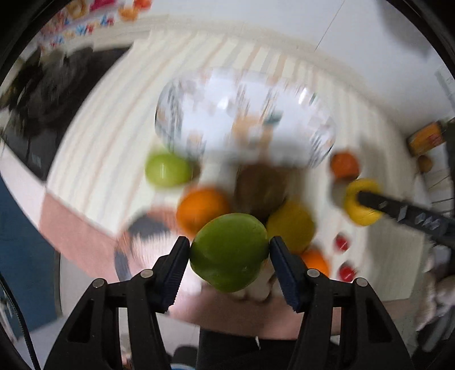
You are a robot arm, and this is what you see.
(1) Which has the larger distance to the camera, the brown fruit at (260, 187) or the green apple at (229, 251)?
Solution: the brown fruit
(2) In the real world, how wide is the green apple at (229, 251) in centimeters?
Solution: roughly 4.5 cm
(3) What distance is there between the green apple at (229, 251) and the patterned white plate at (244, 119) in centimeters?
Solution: roughly 21.8 cm
